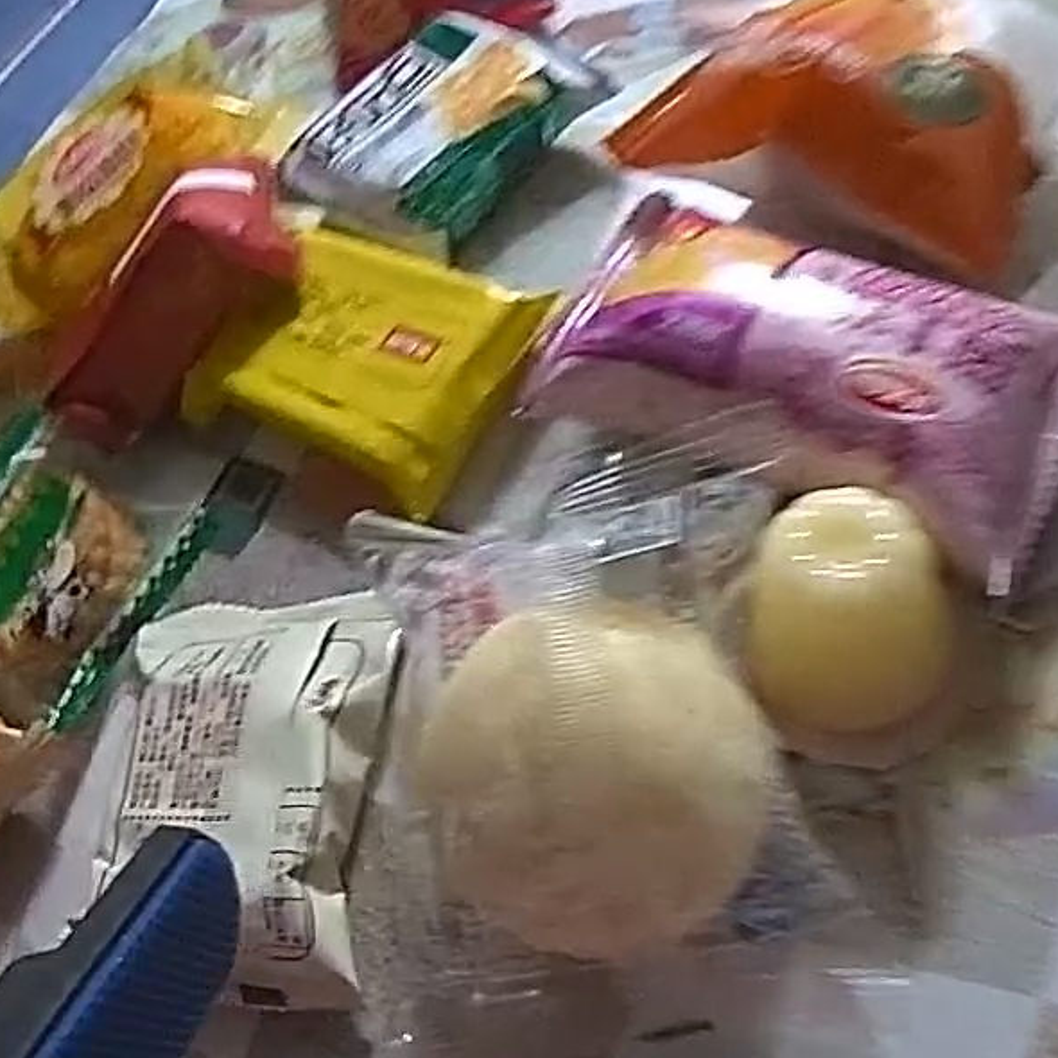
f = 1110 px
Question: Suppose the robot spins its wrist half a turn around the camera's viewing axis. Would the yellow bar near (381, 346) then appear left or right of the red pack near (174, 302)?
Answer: Left.

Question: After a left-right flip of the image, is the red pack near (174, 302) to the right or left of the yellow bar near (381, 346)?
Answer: Right.

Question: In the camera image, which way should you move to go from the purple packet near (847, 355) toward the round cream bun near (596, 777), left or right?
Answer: Left.

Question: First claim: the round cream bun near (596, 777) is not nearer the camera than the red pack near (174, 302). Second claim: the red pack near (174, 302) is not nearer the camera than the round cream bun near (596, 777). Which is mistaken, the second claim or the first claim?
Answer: The first claim.

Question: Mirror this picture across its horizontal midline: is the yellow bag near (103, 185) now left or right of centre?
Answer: Left.

